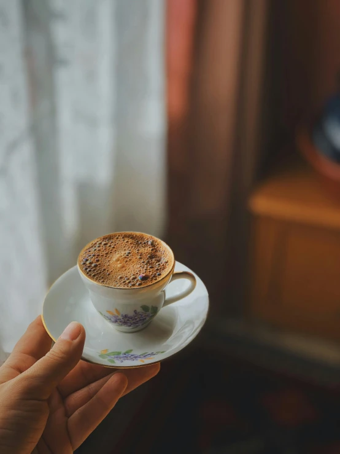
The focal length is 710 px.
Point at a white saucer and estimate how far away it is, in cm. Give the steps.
Position in the image: (123, 343)
Opposite edges: (42, 317), (201, 327)
Span in the image = sqrt((201 - 42)^2 + (327 - 317)^2) = 159 px
Physical span ≈ 11.1 cm
Distance from the camera = focal length * physical span / span in the image = 710 * 11.1 / 159 = 49.6 cm
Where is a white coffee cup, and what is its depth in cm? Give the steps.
Position in the image: (135, 298)
Opposite edges: (96, 308), (195, 285)
Span in the image = sqrt((195 - 96)^2 + (308 - 285)^2) = 102 px
Physical span ≈ 6.8 cm
Distance from the camera = focal length * physical span / span in the image = 710 * 6.8 / 102 = 47.3 cm
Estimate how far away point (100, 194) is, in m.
0.70
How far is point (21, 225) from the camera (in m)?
0.59
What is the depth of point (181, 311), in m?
0.51
